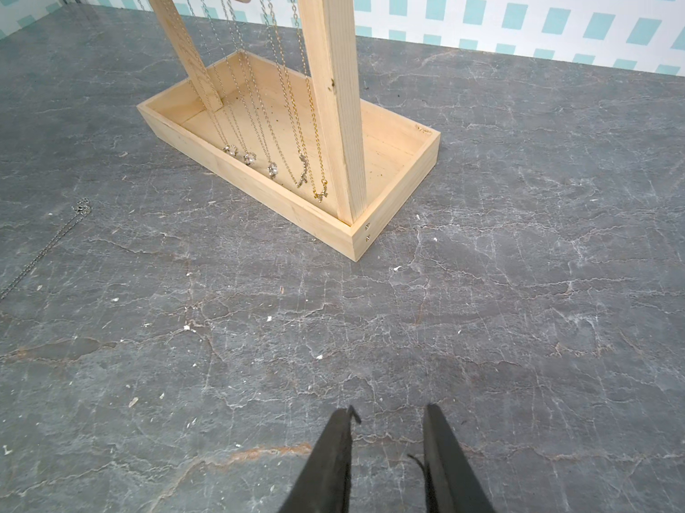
(1) how much further forward from the fingertips to the pale wooden jewelry display stand near (380, 150)
Report lengths in cm.
Solution: Approx. 30.9 cm
(2) Looking at the image, does the pale wooden jewelry display stand near (380, 150) sit to the right of the end effector? Write 1 for yes and 0 for no.
Solution: 0
(3) How far away along the pointing direction is the post near (340, 62) from the gripper fingertips in cm?
Solution: Approx. 13.1 cm
